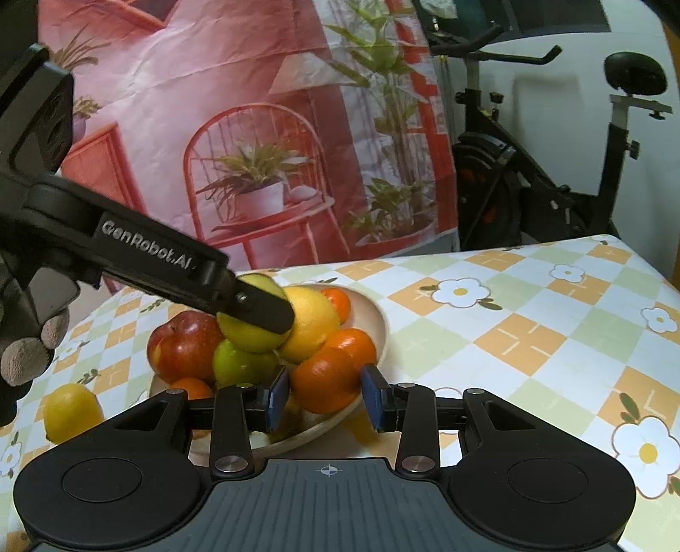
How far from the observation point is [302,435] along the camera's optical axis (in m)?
0.146

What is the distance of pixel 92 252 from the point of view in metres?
0.080

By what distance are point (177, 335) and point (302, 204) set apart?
0.759 metres

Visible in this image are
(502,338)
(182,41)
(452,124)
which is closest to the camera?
(502,338)

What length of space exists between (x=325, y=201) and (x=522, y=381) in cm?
84.8

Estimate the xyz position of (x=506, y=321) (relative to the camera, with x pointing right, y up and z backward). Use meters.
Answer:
(0.144, -0.019, -0.222)

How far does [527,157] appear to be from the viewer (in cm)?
82.2

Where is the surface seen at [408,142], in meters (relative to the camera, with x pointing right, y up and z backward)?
(0.281, 0.521, -0.954)

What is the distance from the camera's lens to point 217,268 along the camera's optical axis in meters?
0.110

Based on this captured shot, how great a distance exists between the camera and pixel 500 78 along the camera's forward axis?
0.963m

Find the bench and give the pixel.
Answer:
(531, 323)

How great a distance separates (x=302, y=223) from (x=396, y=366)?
0.772 m

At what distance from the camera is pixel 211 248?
10.7 cm

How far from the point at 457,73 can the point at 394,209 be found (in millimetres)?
654

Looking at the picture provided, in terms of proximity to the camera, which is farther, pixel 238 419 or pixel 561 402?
pixel 561 402

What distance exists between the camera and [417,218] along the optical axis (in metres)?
1.074

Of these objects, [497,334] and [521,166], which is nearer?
[497,334]

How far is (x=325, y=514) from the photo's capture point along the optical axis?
0.043 m
